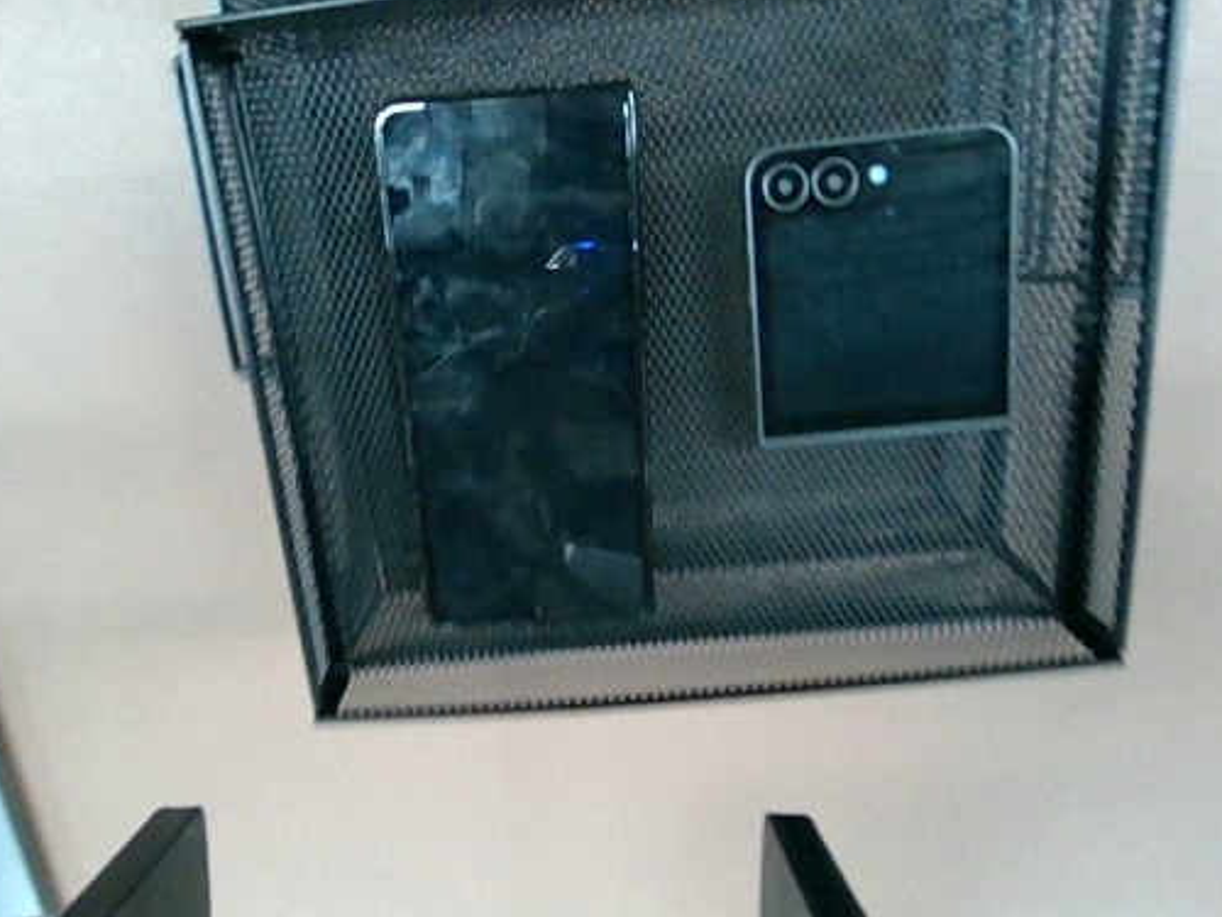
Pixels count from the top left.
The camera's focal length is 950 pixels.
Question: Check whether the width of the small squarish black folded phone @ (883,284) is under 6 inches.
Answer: Yes

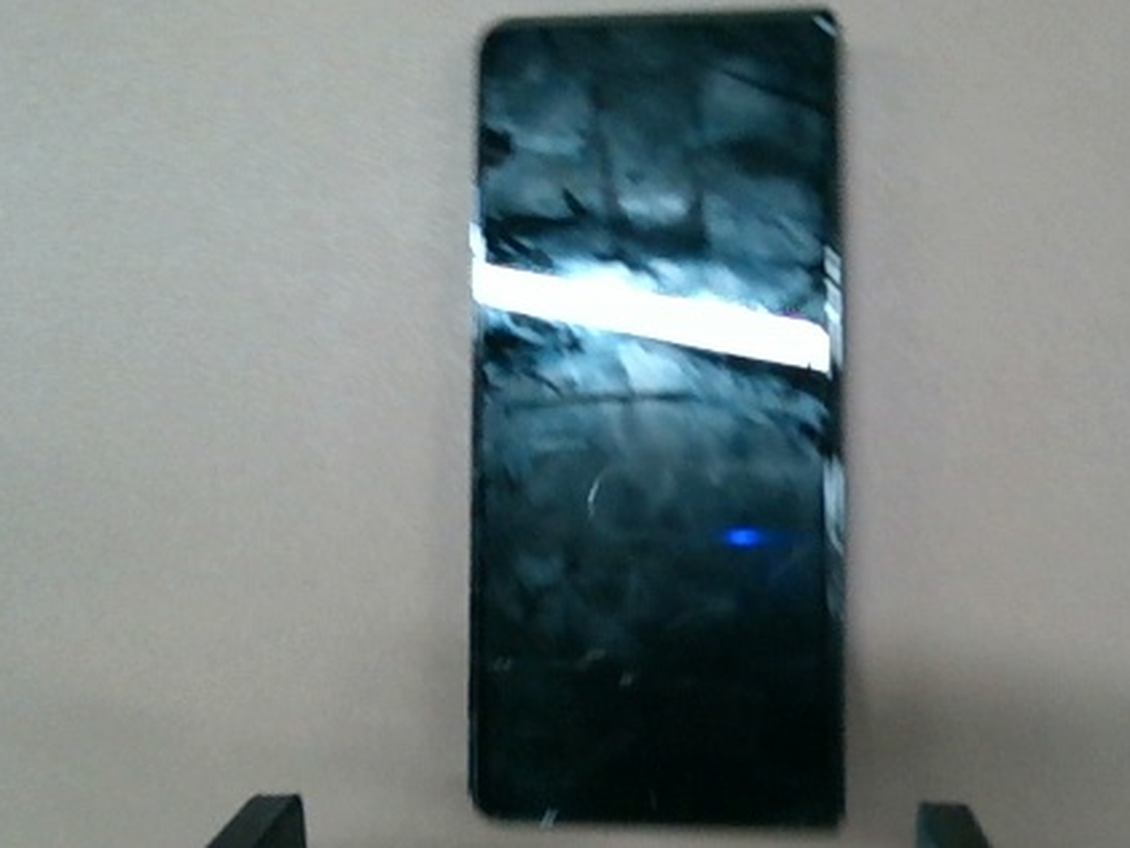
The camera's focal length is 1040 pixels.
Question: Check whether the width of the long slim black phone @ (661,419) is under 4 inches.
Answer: Yes

